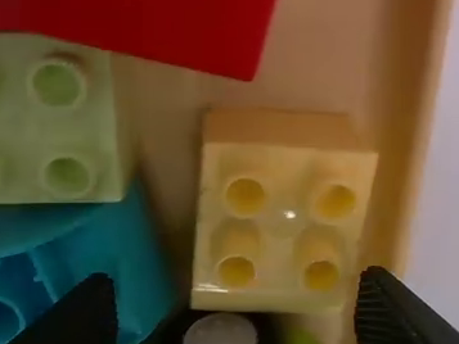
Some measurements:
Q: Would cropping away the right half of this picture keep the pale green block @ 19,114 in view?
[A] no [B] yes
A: B
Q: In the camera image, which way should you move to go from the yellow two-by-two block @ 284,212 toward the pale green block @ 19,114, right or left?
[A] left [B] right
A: A
